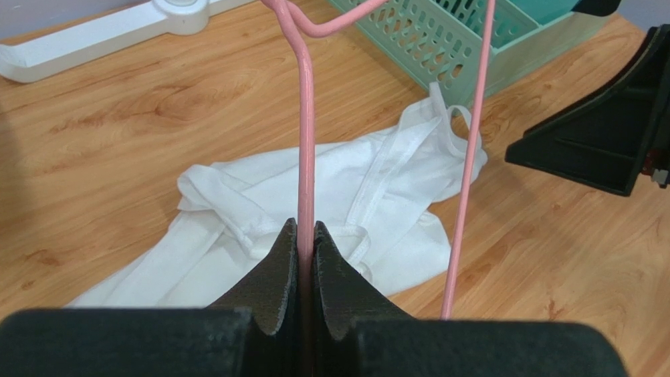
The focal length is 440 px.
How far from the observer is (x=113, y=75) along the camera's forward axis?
40.0 cm

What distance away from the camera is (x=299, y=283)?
0.310 feet

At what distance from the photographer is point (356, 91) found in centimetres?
46.1

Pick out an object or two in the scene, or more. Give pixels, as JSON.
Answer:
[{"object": "pink hanger", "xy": [305, 134]}]

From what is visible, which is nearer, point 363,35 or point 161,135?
point 161,135

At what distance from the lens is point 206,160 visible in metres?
0.374

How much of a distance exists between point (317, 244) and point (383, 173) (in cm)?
26.0

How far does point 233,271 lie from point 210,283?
0.017 m

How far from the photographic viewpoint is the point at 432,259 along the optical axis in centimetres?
36.0

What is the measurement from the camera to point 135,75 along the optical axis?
40.6cm

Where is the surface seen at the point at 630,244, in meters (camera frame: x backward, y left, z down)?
(-0.433, -0.283, 0.053)

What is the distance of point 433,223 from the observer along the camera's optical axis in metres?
0.383

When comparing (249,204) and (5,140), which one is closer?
(249,204)

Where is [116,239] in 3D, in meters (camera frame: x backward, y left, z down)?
(-0.318, 0.166, 0.039)

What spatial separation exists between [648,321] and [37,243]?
1.640 ft

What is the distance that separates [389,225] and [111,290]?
20.8 cm

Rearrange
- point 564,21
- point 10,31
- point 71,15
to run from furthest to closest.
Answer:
point 564,21 > point 71,15 > point 10,31

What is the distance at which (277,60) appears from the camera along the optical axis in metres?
0.461
